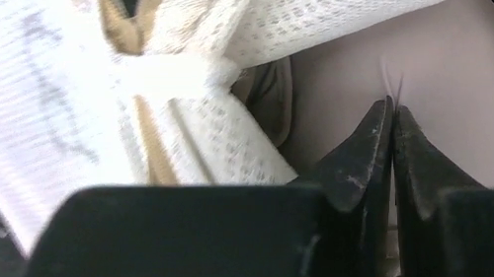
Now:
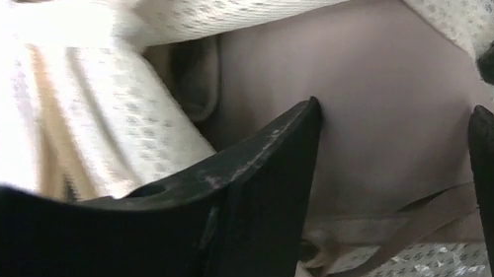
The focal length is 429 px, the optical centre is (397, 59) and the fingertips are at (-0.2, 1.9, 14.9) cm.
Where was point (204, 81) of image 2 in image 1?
[278, 98]
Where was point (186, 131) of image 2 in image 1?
[277, 164]
